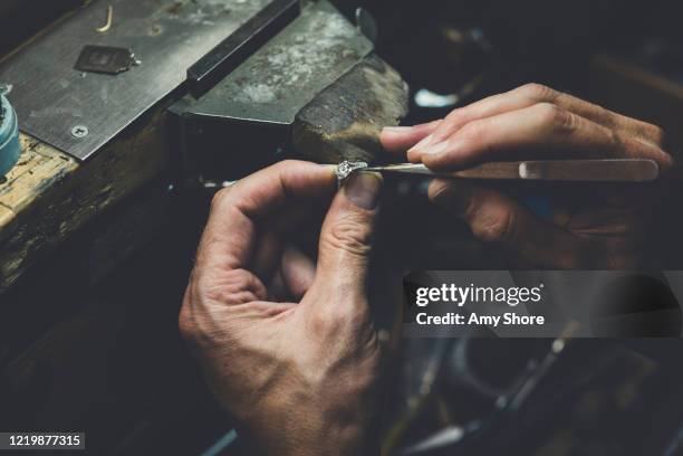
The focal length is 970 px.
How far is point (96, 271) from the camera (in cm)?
50.6
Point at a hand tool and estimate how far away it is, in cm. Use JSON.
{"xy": [534, 170], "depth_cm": 48.6}
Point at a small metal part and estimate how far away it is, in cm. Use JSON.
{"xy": [105, 59], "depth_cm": 51.0}
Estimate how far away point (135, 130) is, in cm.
48.8
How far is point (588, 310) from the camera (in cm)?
59.3
